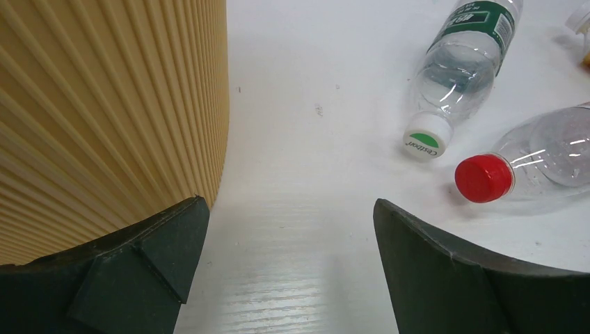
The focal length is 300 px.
How far past the fingertips, in the pointing direction, is the green label at pixel <482, 17>? A rough figure will do. about 189 mm
Is the green label at pixel <482, 17> left or right of the gripper, and by how much? A rough figure will do. right: 163 mm
